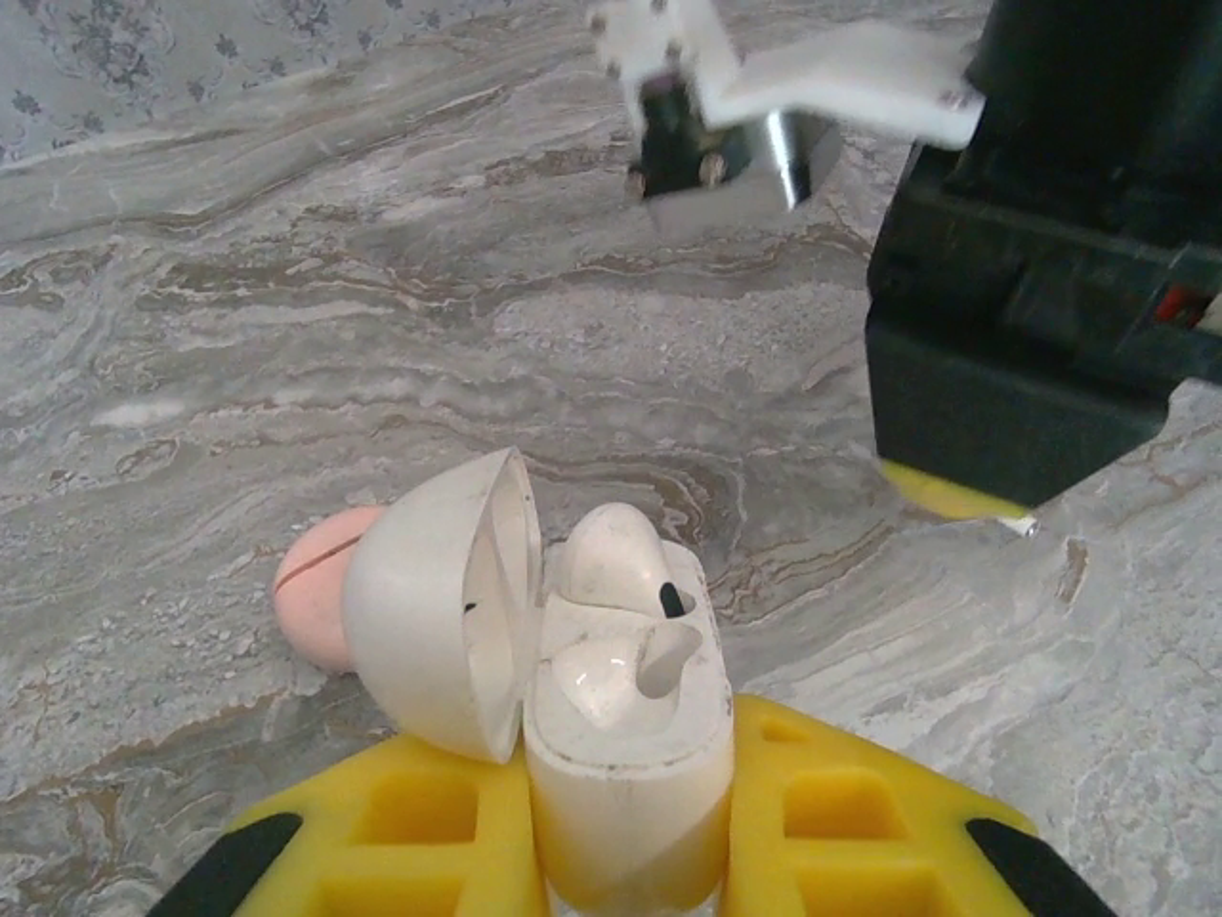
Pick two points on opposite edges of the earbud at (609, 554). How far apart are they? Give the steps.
True span ≈ 1.2 cm
Edges: (566, 547), (667, 565)
Span in the image = √((667 - 566)² + (565 - 547)²) = 103 px
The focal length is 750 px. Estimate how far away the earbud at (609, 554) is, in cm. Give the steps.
Distance = focal length × true span / span in the image = 750 × 1.2 / 103 = 8.7 cm
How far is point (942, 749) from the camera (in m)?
0.19
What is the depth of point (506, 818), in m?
0.06
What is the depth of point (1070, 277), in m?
0.12
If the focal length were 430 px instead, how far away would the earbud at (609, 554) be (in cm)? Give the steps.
Distance = focal length × true span / span in the image = 430 × 1.2 / 103 = 5.0 cm
